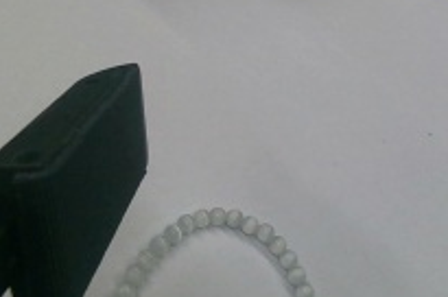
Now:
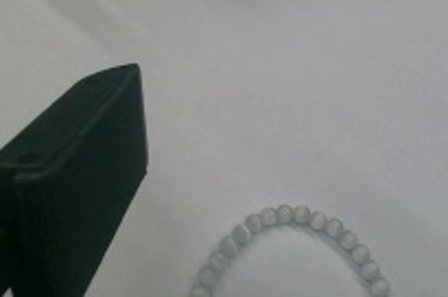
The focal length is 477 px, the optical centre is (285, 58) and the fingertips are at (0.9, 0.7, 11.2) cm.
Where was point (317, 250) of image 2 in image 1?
[247, 253]
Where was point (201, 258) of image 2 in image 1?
[130, 257]
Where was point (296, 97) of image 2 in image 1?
[237, 103]
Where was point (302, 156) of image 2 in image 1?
[239, 161]
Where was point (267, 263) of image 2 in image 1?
[196, 264]
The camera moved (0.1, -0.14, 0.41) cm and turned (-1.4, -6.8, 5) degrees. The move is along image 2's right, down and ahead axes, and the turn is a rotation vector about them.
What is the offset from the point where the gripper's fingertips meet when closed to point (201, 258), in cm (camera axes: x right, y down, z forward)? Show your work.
In image 1: (130, 257)
Lens distortion: small
Without the rotation = (130, 257) rotated by (1.4, 6.8, -5) degrees = (208, 248)
Disparity in y = 248 - 258 = -10 px
Pixels from centre = 248 - 58 = 190 px
Depth = (focal length · move down - pixels from centre · move ahead) / disparity = (477 · (-0.14) - 190 · 0.41) / (-10) = (-66.78 - 77.9) / (-10) = -144.68 / (-10) = 14.5 cm
Right of the camera = (x - centre x) · depth / focal length = (201 - 285) · 14.5 / 477 = -2.6 cm
Down from the camera = (y - centre y) · depth / focal length = (258 - 58) · 14.5 / 477 = 6.1 cm
Offset = (right, down, depth) - fingertips = (-2.6, 6.1, 14.5) - (0.9, 0.7, 11.2) = (-3.5, 5.4, 3.3) cm
Between the fingers? no
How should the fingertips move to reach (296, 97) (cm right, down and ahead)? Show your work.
In image 1: (237, 103)
Lens distortion: small
Without the rotation = (237, 103) rotated by (1.4, 6.8, -5) degrees = (297, 93)
Disparity in y = 93 - 97 = -4 px, too small to triangulate
Depth ≈ 20.4 cm
Right of the camera = (x - centre x) · depth / focal length = (296 - 285) · 20.4 / 477 = 0.5 cm
Down from the camera = (y - centre y) · depth / focal length = (97 - 58) · 20.4 / 477 = 1.7 cm
Offset = (right, down, depth) - fingertips = (0.5, 1.7, 20.4) - (0.9, 0.7, 11.2) = (-0.4, 1.0, 9.2) cm
Between the fingers? no
